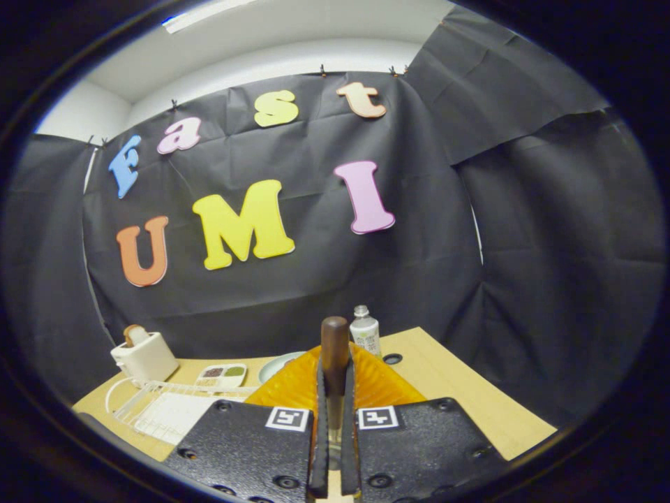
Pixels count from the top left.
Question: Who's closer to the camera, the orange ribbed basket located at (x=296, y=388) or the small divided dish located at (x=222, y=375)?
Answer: the orange ribbed basket

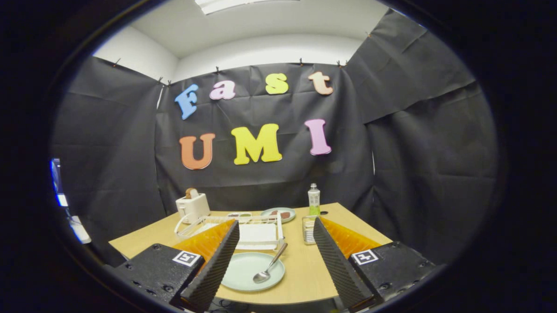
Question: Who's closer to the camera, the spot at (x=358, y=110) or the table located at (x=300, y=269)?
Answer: the table located at (x=300, y=269)

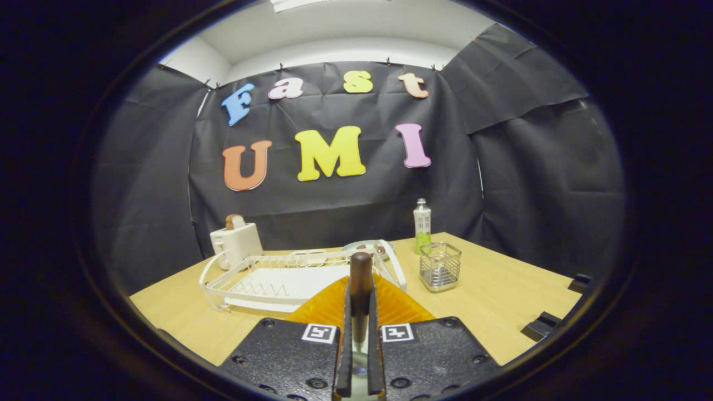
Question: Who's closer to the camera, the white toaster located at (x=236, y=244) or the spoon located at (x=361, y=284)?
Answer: the spoon

